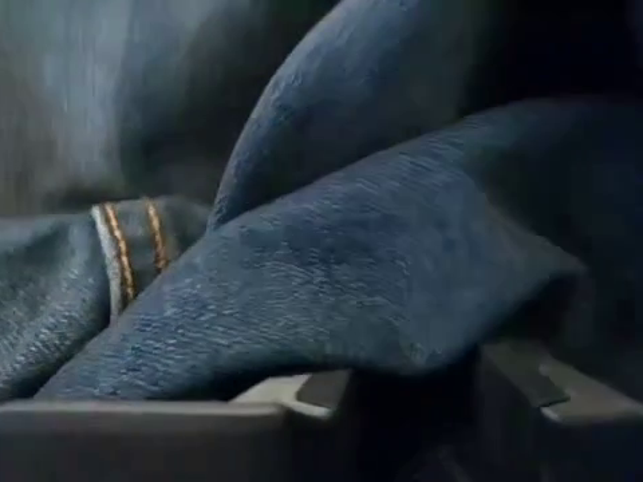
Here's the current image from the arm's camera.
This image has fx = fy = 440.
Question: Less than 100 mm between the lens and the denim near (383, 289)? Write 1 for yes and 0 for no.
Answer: 1

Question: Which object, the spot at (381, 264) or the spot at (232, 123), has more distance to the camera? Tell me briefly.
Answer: The spot at (232, 123) is farther.

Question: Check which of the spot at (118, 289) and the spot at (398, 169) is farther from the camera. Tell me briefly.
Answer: The more distant is the spot at (118, 289).

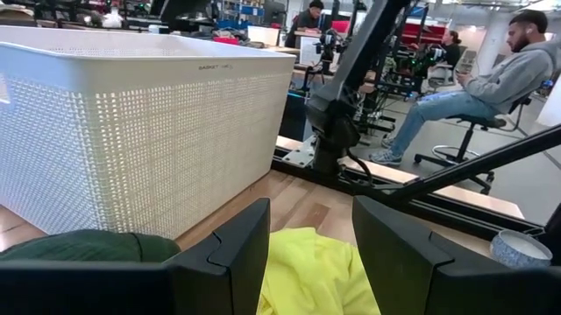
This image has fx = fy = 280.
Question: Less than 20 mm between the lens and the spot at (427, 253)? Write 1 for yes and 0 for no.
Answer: 0

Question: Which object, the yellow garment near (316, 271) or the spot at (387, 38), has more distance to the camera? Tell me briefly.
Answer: The spot at (387, 38) is farther.

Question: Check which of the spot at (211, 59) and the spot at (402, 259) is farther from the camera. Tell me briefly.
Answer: The more distant is the spot at (211, 59).

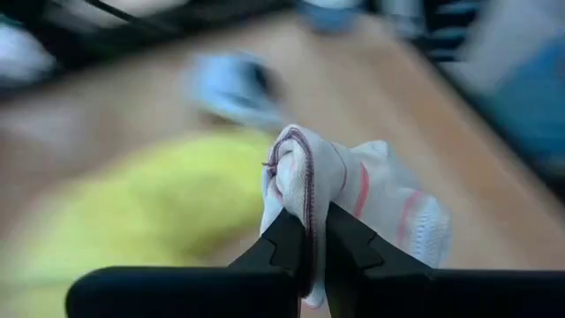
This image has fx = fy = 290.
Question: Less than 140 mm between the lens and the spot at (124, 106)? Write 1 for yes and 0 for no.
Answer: 0

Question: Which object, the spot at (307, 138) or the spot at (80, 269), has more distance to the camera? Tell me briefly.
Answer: The spot at (80, 269) is farther.

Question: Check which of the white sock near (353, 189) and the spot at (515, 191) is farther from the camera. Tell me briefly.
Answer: The more distant is the spot at (515, 191).

